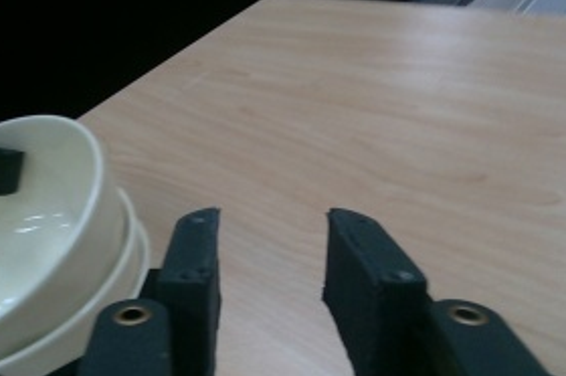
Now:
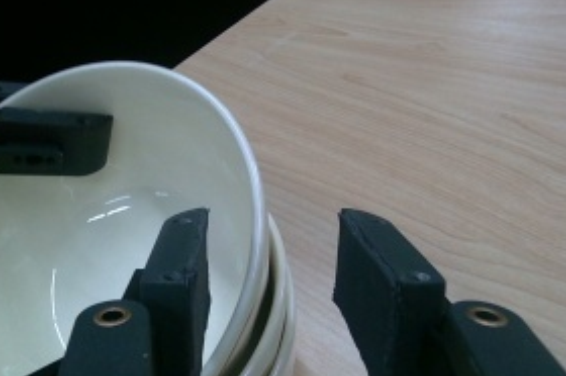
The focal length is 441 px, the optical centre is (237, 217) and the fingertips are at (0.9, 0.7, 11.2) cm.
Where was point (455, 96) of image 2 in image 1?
[322, 124]
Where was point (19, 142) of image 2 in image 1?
out of view
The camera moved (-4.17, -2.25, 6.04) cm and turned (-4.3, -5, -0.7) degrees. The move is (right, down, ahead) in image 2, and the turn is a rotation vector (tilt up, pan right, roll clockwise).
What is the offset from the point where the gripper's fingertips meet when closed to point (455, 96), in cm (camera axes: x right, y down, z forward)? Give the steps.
In image 1: (322, 124)
Lens distortion: small
Corrected for the turn = (322, 124) rotated by (4.3, 5, 0.7) degrees = (366, 88)
Shift in x = 366 - 455 = -89 px
Pixels from centre = 366 - 237 = 129 px
Depth = (focal length * move right - pixels from centre * move ahead) / shift = (441 * (-4.17) - 129 * 6.04) / (-89) = (-1838.97 - 779.16) / (-89) = -2618.13 / (-89) = 29.4 cm
Right of the camera ≈ 14.7 cm
Down from the camera ≈ -8.2 cm
Offset = (right, down, depth) - fingertips = (14.7, -8.2, 29.4) - (0.9, 0.7, 11.2) = (13.8, -8.9, 18.2) cm
Would closing now pinch that exact spot? no
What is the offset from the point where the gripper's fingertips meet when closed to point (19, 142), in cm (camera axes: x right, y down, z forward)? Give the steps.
In image 1: out of view, so can't triangulate
Depth by eye ≈ 14.6 cm
Right of the camera = (x - centre x) * depth / focal length = (19 - 237) * 14.6 / 441 = -7.2 cm
Down from the camera = (y - centre y) * depth / focal length = (142 - 217) * 14.6 / 441 = -2.5 cm
Offset = (right, down, depth) - fingertips = (-7.2, -2.5, 14.6) - (0.9, 0.7, 11.2) = (-8.1, -3.2, 3.4) cm
Would closing now pinch that exact spot? no
